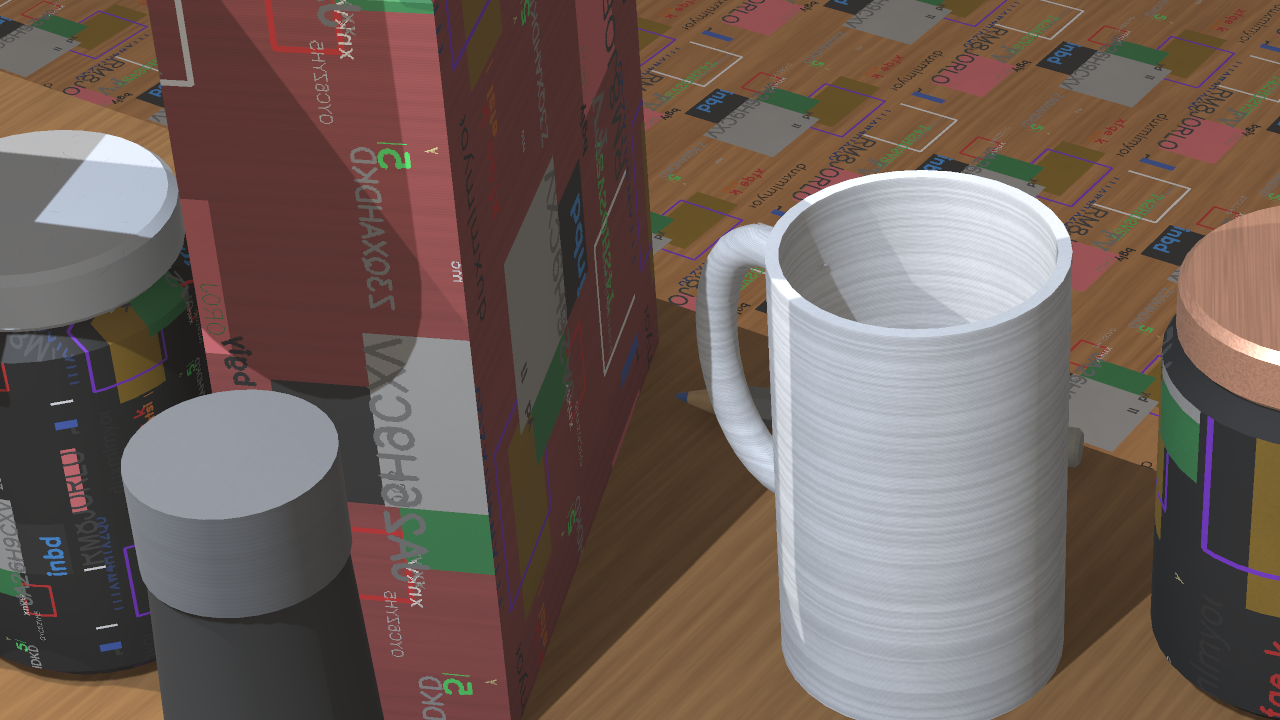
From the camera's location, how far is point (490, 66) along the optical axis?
66.6 cm

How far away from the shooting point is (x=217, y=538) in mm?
426

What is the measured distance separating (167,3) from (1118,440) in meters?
1.30

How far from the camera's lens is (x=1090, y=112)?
7.164 feet

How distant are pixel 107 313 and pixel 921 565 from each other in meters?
0.19

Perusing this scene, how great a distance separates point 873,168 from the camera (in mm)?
2140

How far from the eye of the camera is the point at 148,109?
226.4 centimetres

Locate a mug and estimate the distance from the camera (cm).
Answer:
(908, 436), 67.8 cm

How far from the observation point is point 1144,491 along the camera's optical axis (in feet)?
2.60

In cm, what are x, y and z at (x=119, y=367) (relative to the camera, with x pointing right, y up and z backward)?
(-11.6, -0.2, -70.9)

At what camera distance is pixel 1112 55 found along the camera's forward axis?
2246 mm

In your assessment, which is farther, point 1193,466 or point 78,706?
point 78,706

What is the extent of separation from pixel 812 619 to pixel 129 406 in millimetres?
162

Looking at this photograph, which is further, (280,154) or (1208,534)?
(1208,534)

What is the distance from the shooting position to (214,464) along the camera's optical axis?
1.425 feet

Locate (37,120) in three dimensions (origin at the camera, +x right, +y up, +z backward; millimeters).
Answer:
(-186, 74, -980)

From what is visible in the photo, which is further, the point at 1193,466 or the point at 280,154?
the point at 1193,466

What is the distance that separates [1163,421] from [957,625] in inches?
2.54
